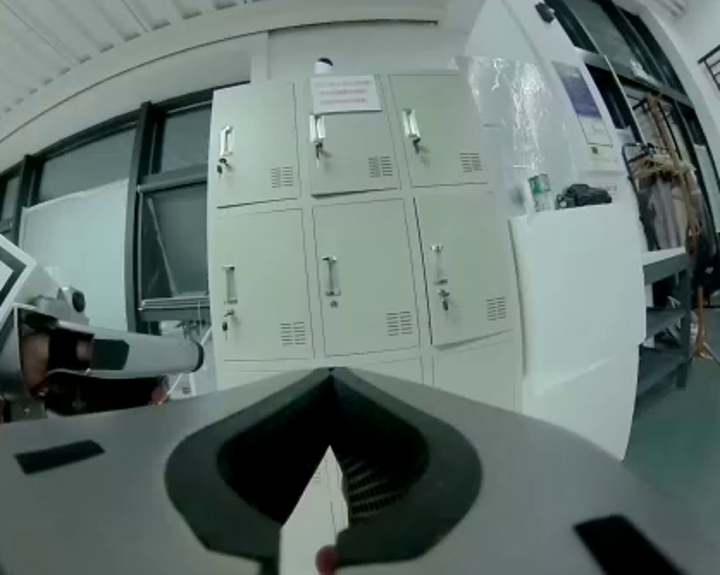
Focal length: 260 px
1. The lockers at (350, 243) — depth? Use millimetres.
703 mm.
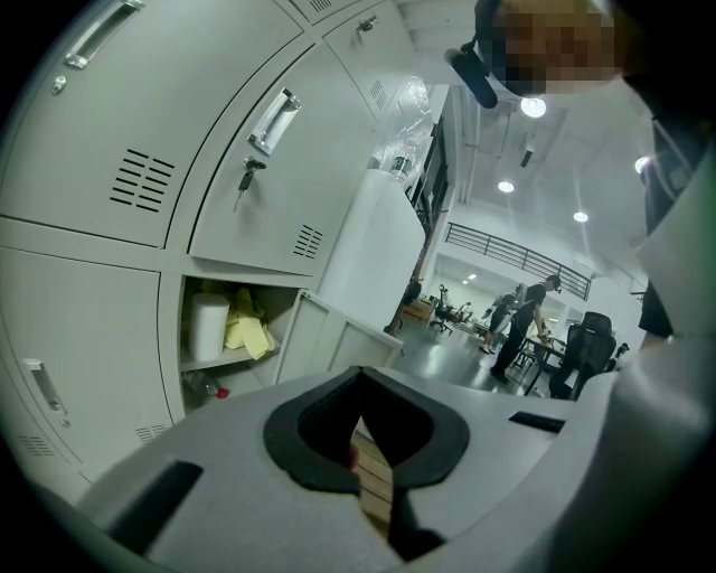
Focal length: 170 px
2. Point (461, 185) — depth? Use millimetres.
4415 mm.
